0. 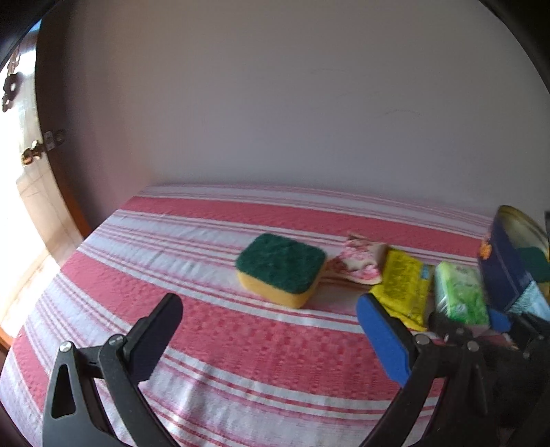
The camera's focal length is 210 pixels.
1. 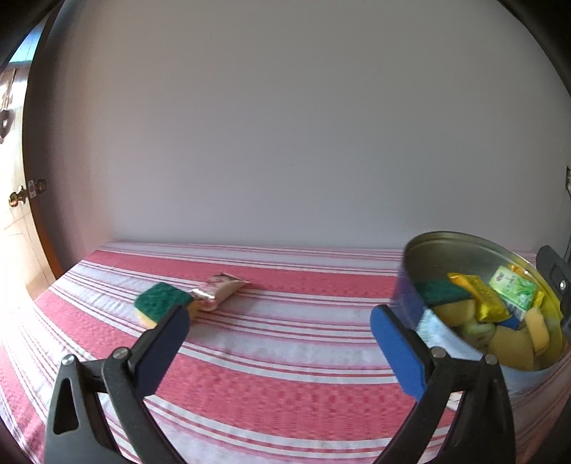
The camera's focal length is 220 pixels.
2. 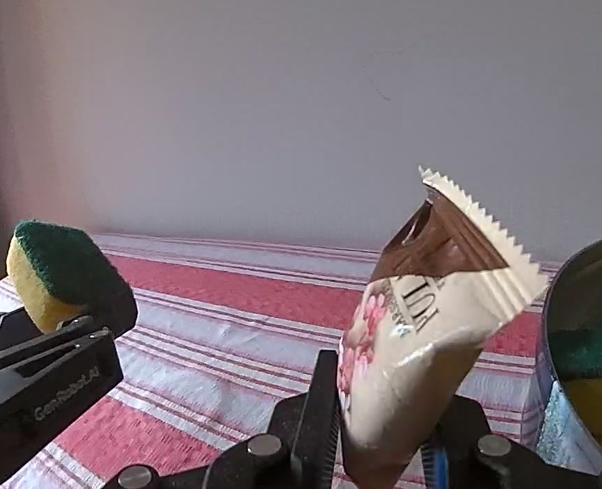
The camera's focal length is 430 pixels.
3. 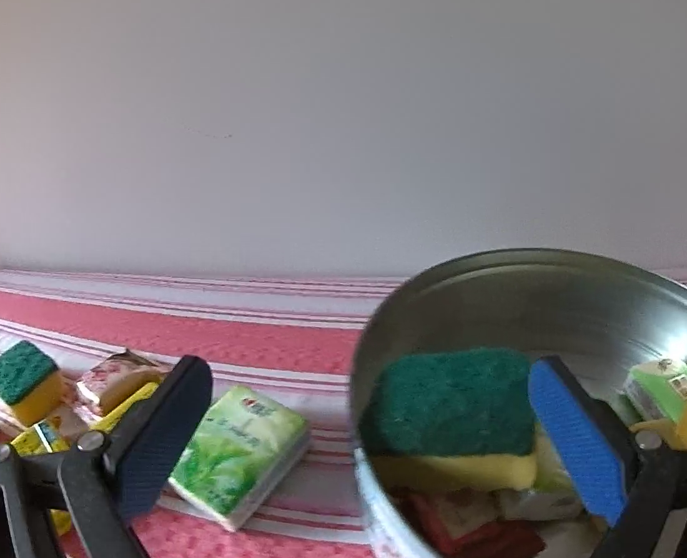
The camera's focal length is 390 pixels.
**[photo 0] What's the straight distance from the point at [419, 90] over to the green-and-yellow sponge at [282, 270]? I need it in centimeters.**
33

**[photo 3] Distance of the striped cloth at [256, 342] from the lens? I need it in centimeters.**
30

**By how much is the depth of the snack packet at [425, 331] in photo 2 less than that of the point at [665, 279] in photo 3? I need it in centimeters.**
15

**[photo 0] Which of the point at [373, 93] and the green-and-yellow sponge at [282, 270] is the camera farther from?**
point at [373, 93]

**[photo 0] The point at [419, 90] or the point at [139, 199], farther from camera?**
point at [139, 199]

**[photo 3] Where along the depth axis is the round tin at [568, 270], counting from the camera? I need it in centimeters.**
26

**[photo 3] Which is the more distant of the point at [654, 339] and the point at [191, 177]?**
point at [191, 177]

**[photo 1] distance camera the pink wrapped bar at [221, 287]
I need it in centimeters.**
27

